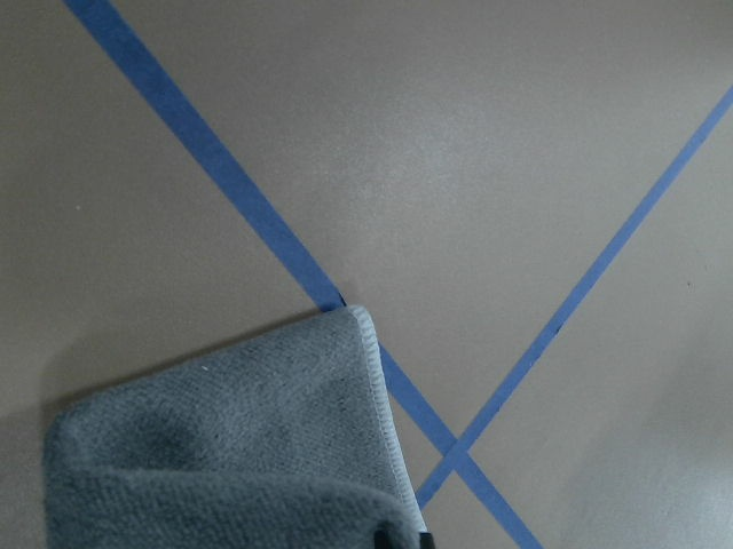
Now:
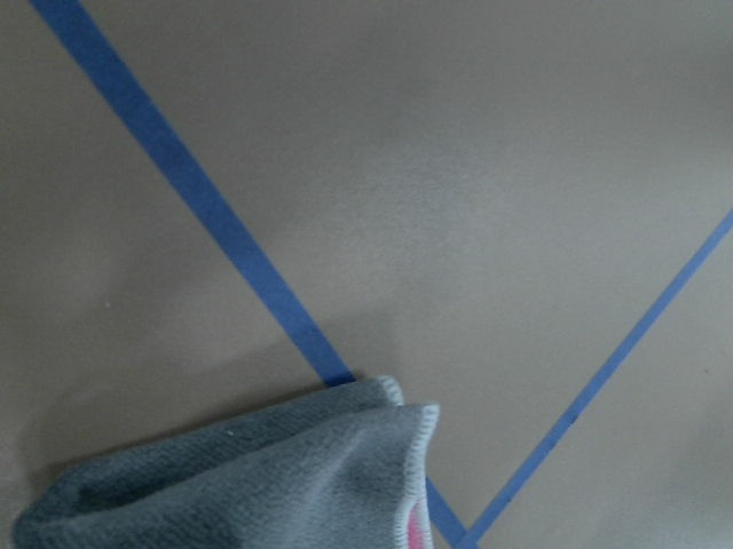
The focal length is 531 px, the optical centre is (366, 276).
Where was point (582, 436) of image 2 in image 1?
[567, 347]
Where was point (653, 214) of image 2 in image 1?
[626, 122]
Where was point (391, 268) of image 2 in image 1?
[361, 173]
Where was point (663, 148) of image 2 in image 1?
[633, 53]
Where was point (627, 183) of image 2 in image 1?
[598, 89]
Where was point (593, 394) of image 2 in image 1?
[576, 304]
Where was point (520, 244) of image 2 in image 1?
[492, 150]
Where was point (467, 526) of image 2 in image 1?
[457, 435]
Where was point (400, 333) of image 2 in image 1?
[376, 240]
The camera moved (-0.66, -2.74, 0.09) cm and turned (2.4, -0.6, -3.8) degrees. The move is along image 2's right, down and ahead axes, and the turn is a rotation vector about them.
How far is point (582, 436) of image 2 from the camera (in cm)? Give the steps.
Match in image 1: (567, 347)
Lens distortion: small
With the camera's turn undone = (567, 347) rotated by (-2.4, 0.6, 3.8) degrees = (569, 384)
Disparity in y = 384 - 436 = -52 px
Pixels from centre = 384 - 276 = 108 px
Depth = (focal length × move down - pixels from centre × move ahead) / disparity = (531 × (-2.74) - 108 × 0.09) / (-52) = (-1454.94 - 9.72) / (-52) = -1464.66 / (-52) = 28.2 cm
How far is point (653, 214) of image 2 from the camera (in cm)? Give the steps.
Match in image 1: (626, 122)
Lens distortion: small
With the camera's turn undone = (626, 122) rotated by (-2.4, 0.6, 3.8) degrees = (639, 163)
Disparity in y = 163 - 214 = -51 px
Pixels from centre = 163 - 276 = -113 px
Depth = (focal length × move down - pixels from centre × move ahead) / disparity = (531 × (-2.74) - (-113) × 0.09) / (-51) = (-1454.94 - (-10.17)) / (-51) = -1444.77 / (-51) = 28.3 cm
